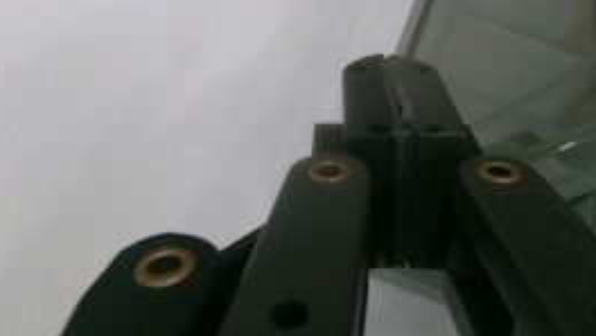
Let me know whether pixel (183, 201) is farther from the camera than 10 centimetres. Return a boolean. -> True
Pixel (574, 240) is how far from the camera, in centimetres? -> Approx. 6.2 centimetres
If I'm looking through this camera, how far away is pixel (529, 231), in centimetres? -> Approx. 6.4 centimetres
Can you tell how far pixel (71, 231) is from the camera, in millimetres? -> Approx. 182 millimetres
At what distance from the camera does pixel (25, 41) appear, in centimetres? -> Approx. 21.3 centimetres
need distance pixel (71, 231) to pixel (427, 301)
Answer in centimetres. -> Approx. 12.8 centimetres
